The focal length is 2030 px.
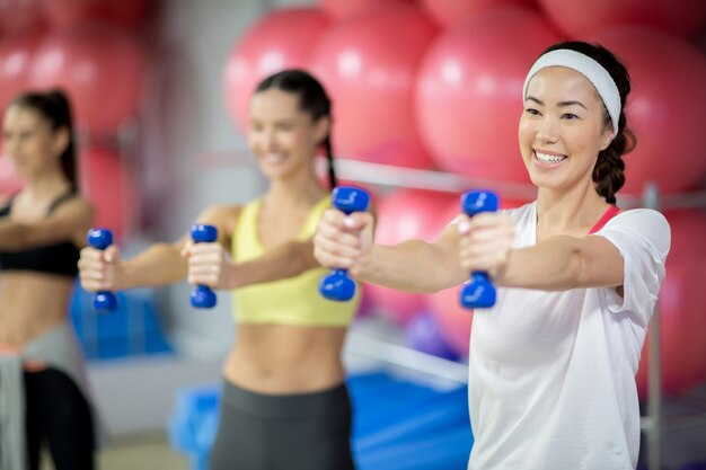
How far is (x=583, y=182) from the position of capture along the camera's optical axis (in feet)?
9.52

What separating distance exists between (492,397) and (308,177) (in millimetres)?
1409

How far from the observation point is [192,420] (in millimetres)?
6397

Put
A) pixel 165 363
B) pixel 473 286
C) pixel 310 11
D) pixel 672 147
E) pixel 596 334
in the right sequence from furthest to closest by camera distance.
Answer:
pixel 165 363
pixel 310 11
pixel 672 147
pixel 596 334
pixel 473 286

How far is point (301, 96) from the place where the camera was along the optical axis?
13.7 feet

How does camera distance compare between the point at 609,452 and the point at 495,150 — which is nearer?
the point at 609,452

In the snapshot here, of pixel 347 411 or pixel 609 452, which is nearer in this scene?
pixel 609 452

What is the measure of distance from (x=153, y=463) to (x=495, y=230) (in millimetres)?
5992

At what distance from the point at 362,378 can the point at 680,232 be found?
10.1 feet

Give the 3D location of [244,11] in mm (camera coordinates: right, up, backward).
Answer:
(-483, 991, -9032)

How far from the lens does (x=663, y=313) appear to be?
14.0ft

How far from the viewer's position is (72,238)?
5.32m

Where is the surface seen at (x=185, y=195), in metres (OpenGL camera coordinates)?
(-0.86, 0.20, -10.42)

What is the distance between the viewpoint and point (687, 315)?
4.25 m

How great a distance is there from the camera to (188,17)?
1009 cm

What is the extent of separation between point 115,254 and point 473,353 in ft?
2.20

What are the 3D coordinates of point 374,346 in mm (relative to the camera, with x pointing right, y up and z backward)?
(78, -397, -7234)

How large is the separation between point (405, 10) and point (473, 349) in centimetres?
288

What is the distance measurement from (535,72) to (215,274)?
57 cm

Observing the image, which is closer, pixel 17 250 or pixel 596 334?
pixel 596 334

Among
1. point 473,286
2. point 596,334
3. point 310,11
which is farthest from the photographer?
point 310,11

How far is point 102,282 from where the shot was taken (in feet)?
10.8

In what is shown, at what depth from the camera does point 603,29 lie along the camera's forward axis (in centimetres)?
427
